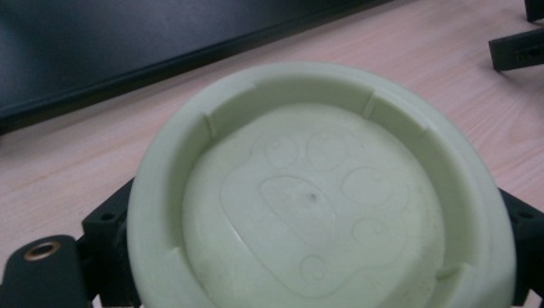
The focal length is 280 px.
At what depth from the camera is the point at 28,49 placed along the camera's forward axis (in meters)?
0.186

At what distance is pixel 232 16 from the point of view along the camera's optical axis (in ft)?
0.721

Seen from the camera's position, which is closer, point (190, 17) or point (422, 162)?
point (422, 162)

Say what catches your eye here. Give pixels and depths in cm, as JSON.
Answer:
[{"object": "pale green round lid", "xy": [321, 193], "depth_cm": 7.6}]

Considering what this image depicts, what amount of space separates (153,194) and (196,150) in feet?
0.061

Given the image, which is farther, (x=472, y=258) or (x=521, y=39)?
(x=521, y=39)

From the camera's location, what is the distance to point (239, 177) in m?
0.078

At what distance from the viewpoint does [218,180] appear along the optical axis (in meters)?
0.077

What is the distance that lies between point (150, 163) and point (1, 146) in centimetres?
14.9

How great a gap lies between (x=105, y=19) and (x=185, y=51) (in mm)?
72

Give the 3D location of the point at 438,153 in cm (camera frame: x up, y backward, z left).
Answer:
(0.0, -7.7, -4.6)

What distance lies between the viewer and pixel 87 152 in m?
0.157

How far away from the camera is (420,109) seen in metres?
0.081

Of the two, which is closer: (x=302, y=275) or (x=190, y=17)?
(x=302, y=275)

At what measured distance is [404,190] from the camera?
0.077 m

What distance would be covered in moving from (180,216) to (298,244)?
0.030 meters

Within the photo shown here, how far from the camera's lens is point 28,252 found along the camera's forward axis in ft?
0.184

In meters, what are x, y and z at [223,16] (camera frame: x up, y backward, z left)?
(0.109, -0.219, 0.038)
